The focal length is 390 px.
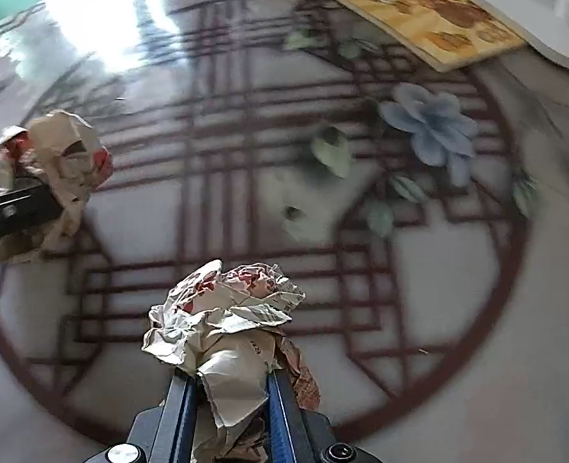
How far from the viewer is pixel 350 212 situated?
0.751 feet

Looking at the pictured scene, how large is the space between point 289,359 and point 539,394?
6.10 inches

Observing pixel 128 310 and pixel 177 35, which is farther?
pixel 177 35

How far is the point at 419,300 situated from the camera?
0.199 m

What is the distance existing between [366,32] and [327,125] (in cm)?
12.9

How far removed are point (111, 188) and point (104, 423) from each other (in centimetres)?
16.0

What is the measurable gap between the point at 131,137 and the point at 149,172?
0.148 feet

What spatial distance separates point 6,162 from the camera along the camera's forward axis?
0.154 m

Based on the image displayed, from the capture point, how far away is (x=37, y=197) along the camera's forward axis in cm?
15.8

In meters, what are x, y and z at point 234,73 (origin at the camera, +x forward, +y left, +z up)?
(0.303, 0.037, 0.131)

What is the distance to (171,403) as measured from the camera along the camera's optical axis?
88 mm

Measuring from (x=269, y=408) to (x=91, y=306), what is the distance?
16.4cm

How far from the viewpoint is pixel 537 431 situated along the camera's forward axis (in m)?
0.157

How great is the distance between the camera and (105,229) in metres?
0.241

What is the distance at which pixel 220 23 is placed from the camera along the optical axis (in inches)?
13.72

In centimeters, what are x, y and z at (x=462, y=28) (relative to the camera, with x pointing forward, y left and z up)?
(30.8, -17.2, 19.3)

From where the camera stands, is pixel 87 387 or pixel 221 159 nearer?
pixel 87 387

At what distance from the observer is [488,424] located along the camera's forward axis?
16.4cm

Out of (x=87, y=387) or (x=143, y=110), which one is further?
(x=143, y=110)

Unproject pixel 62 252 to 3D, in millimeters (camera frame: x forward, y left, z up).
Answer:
(235, 149, -12)

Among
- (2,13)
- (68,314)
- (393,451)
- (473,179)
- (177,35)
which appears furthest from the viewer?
(2,13)

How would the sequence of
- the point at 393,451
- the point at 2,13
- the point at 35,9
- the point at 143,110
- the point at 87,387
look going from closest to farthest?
the point at 393,451 → the point at 87,387 → the point at 143,110 → the point at 35,9 → the point at 2,13

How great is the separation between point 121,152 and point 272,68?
0.138 metres
